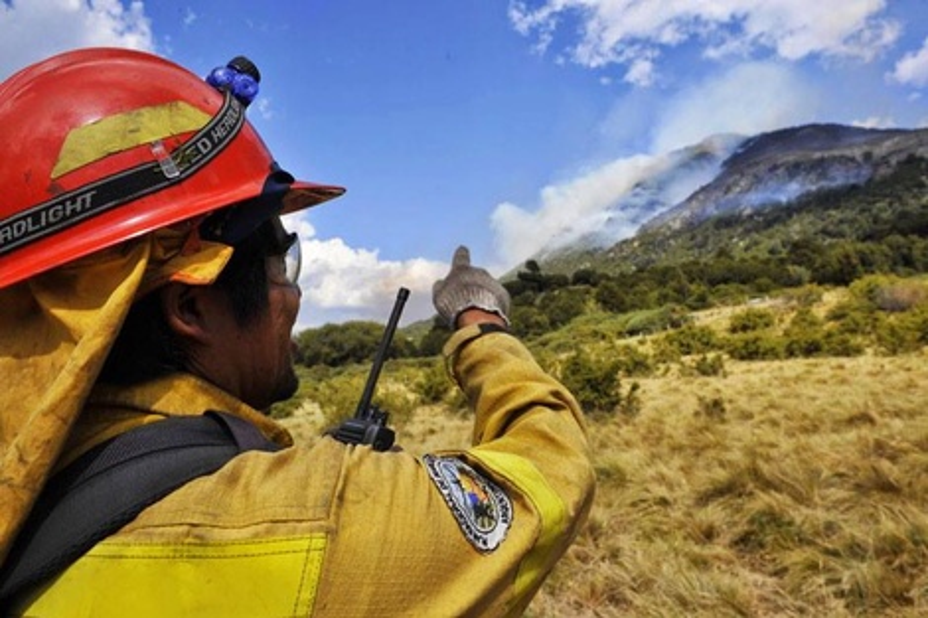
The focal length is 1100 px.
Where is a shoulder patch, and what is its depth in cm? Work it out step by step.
Pixel: (472, 500)
Edge pixels: (433, 455), (502, 540)
Apparent span = √((502 − 433)² + (540 − 455)²) = 109 px
Real span ≈ 9.8 cm
Depth = focal length × real span / apparent span = 1100 × 9.8 / 109 = 98.9 cm
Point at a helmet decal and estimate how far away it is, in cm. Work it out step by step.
Pixel: (127, 133)
Edge pixels: (58, 156), (206, 113)
Apparent span = √((206 − 58)² + (156 − 113)²) = 154 px
Real span ≈ 15.1 cm
Depth = focal length × real span / apparent span = 1100 × 15.1 / 154 = 107.9 cm
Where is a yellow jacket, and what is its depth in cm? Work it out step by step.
Pixel: (346, 512)
Edge pixels: (18, 599), (591, 472)
Apparent span = √((591 − 18)² + (599 − 472)²) = 587 px
Real span ≈ 50.1 cm
Depth = focal length × real span / apparent span = 1100 × 50.1 / 587 = 93.9 cm
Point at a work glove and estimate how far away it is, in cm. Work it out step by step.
Pixel: (468, 291)
Edge pixels: (435, 283), (508, 301)
Apparent span = √((508 − 435)² + (301 − 283)²) = 75 px
Real span ≈ 9.6 cm
Depth = focal length × real span / apparent span = 1100 × 9.6 / 75 = 140.8 cm
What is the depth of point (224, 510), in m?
0.918
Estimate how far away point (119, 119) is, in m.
1.078
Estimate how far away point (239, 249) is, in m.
1.162
